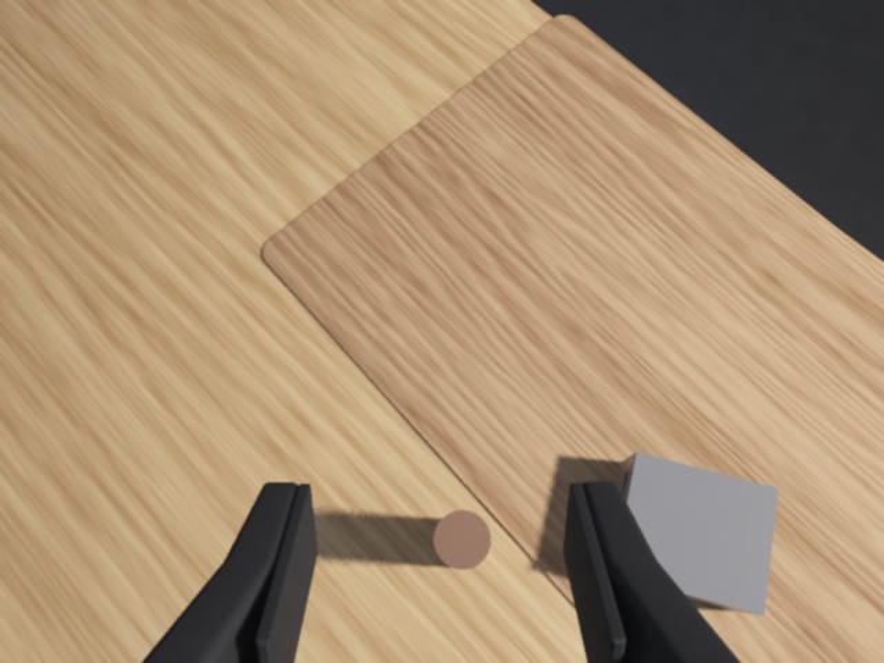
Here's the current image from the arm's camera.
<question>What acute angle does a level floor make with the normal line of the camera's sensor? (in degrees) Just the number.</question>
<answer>71</answer>
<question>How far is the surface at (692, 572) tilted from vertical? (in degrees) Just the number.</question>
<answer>90</answer>
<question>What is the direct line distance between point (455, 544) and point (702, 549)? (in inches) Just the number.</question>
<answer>5.3</answer>
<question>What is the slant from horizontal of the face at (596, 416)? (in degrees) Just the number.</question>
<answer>0</answer>
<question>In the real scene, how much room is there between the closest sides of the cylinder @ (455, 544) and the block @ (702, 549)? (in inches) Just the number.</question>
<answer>2.6</answer>
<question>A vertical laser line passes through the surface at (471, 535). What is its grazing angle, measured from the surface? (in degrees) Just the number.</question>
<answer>90</answer>
